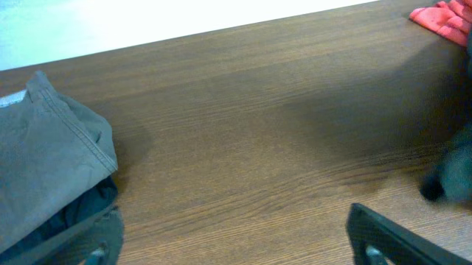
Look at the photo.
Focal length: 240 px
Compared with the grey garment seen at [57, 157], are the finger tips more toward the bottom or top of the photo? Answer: The finger tips are closer to the bottom edge than the grey garment seen at [57, 157].
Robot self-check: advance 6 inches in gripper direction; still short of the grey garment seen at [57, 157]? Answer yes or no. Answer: Yes
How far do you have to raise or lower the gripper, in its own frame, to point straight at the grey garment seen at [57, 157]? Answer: Shift 3.4 inches down.
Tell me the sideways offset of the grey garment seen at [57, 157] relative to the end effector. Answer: Estimate: 8.9 inches left.
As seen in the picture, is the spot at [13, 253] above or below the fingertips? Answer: In the picture, the spot at [13, 253] is below the fingertips.
